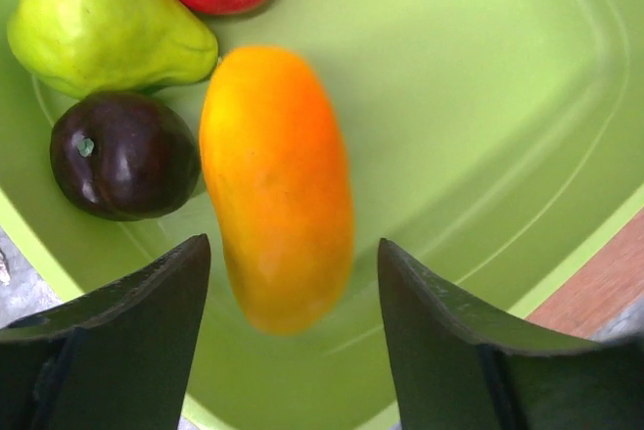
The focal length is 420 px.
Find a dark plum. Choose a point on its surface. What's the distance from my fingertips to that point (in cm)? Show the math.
Where the fingertips would meet: at (293, 247), depth ~ 14.9 cm
Dark plum: at (123, 154), depth ~ 17.8 cm
Ahead = object depth - fingertip depth = 17.8 - 14.9 = 2.9 cm
Right of the fingertips ~ -7.3 cm
Down from the fingertips ~ -3.6 cm
Distance = sqrt(ahead**2 + right**2 + down**2) = sqrt(2.9**2 + (-7.3)**2 + (-3.6)**2) = 8.6 cm
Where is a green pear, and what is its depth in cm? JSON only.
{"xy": [108, 23], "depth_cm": 17.5}
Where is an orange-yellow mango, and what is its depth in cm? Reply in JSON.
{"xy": [273, 185], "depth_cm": 15.4}
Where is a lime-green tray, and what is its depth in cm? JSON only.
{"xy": [504, 106], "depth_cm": 27.3}
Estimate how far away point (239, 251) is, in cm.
15.8
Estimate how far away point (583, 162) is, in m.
0.243
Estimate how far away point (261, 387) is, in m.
0.198
